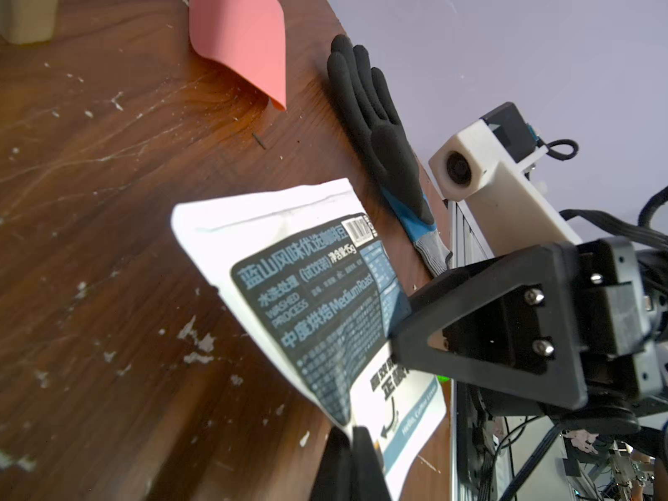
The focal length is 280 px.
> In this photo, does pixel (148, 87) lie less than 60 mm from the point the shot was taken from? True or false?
False
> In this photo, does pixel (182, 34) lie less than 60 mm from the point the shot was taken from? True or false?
False
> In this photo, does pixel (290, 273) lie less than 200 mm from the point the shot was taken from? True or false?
True
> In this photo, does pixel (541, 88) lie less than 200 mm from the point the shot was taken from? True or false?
False
